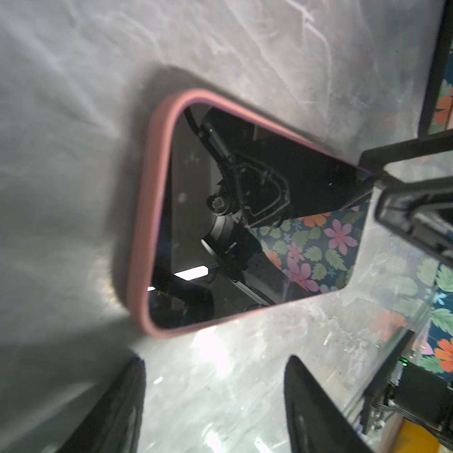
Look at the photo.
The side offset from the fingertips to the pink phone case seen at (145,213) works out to 0.021 m to the left.
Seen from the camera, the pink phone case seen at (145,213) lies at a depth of 0.080 m.
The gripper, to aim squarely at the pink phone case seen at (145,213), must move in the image up.
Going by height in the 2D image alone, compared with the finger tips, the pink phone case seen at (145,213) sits higher.
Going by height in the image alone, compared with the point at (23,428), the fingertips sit higher.
